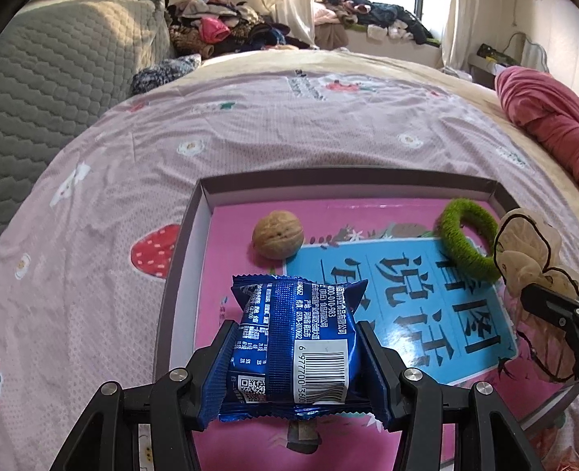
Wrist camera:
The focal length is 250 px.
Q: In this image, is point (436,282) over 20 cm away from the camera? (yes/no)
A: No
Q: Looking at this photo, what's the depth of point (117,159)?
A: Approximately 29.2 cm
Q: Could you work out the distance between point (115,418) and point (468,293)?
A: Approximately 21.4 cm
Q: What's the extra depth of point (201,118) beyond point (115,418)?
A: Approximately 29.5 cm
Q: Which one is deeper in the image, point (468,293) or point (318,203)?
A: Point (318,203)
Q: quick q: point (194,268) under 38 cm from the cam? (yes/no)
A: Yes
